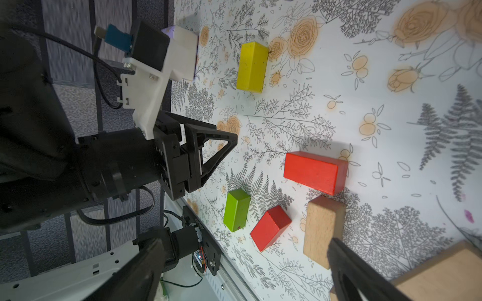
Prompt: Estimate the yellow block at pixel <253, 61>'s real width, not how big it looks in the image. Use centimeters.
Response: 4.0 centimeters

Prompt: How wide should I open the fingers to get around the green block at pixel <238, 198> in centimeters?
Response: 4.0 centimeters

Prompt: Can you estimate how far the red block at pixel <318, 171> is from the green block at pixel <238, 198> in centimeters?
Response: 15.1 centimeters

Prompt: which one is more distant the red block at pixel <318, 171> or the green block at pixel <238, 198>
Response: the green block

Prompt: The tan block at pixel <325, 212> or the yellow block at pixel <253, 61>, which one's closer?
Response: the tan block

